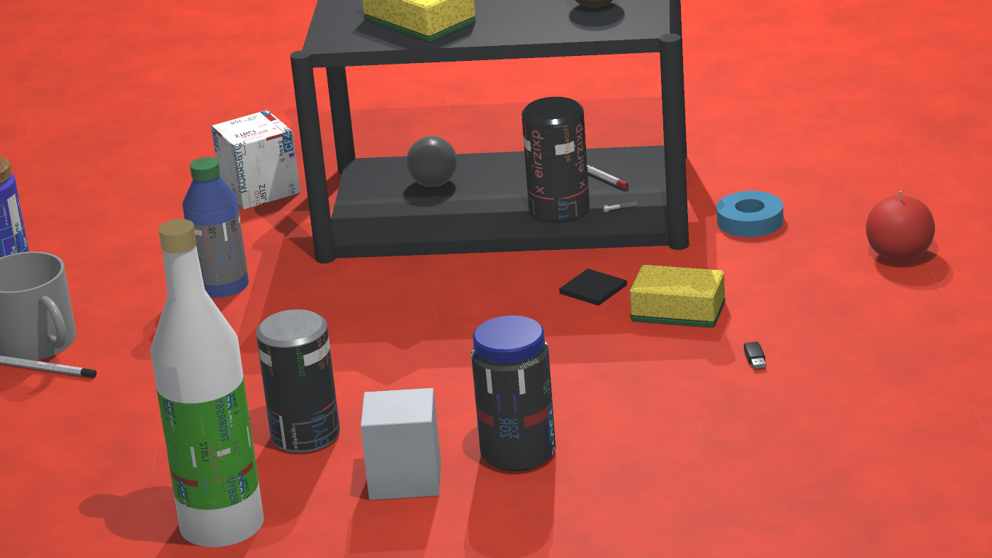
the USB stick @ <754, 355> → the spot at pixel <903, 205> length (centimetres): 26
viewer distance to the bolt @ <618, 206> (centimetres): 265
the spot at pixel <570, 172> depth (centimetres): 261
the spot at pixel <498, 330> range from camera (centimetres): 221
